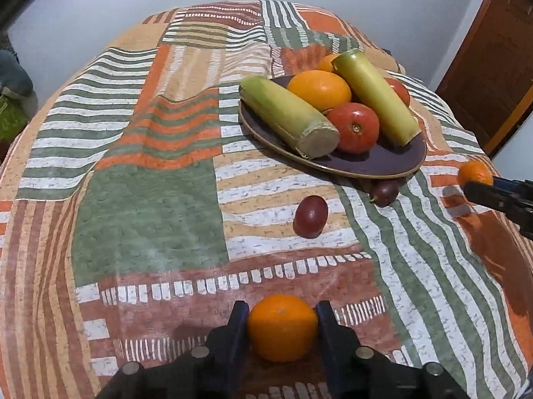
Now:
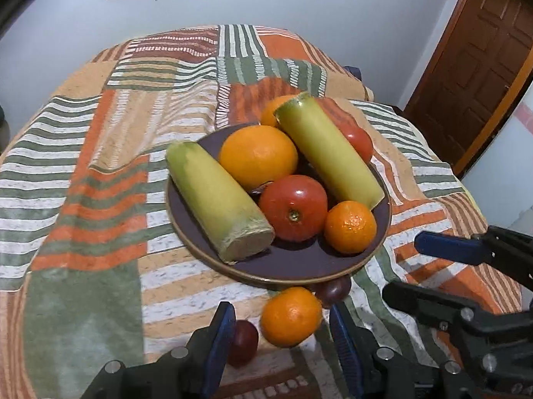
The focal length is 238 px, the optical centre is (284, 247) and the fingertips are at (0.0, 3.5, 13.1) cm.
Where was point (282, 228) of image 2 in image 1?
[346, 136]
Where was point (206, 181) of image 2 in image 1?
[282, 97]
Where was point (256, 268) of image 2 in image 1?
[324, 163]
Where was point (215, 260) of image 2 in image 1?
[289, 153]
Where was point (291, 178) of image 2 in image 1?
[350, 104]
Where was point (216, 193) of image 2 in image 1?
[292, 103]
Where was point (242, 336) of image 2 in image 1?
[314, 209]
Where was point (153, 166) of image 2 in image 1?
[223, 96]
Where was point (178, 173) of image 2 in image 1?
[255, 93]
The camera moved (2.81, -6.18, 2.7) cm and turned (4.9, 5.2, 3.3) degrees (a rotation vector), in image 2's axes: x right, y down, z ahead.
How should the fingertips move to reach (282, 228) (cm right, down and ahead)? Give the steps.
In image 1: (346, 136)
Lens distortion: too large to triangulate
Estimated depth ≈ 15.1 cm
Right of the camera = (x − centre x) × depth ÷ focal length = (282 − 284) × 15.1 ÷ 238 = -0.1 cm
Down from the camera = (y − centre y) × depth ÷ focal length = (228 − 247) × 15.1 ÷ 238 = -1.2 cm
From the fingertips = (right, down, depth) − fingertips = (-0.1, -1.2, 15.1) − (0.0, 3.5, 13.1) = (-0.1, -4.7, 2.0) cm
Between the fingers? no
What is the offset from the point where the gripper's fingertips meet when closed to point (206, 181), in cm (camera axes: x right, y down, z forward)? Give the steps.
In image 1: (282, 97)
Lens distortion: too large to triangulate
Estimated depth ≈ 14.4 cm
Right of the camera ≈ -5.1 cm
Down from the camera ≈ -4.3 cm
From the fingertips = (right, down, depth) − fingertips = (-5.1, -4.3, 14.4) − (0.0, 3.5, 13.1) = (-5.1, -7.8, 1.3) cm
Between the fingers? no
